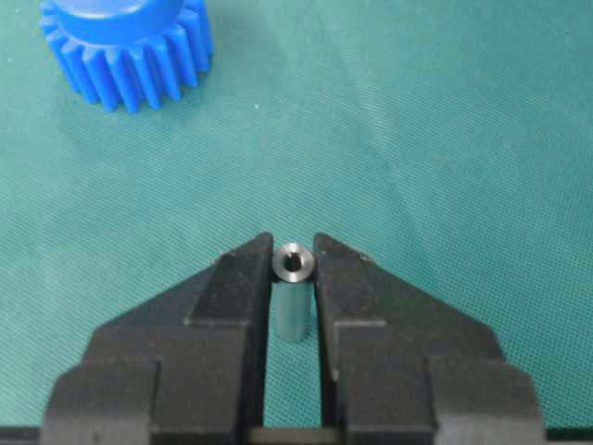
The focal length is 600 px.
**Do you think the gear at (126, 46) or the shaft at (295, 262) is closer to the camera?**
the shaft

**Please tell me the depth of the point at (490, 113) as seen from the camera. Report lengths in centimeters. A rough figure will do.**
24 centimeters

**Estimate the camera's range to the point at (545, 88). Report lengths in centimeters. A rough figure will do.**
24 centimeters

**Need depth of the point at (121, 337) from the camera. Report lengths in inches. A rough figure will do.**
3 inches

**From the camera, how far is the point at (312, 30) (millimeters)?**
264 millimeters

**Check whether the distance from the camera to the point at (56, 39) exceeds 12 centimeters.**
yes

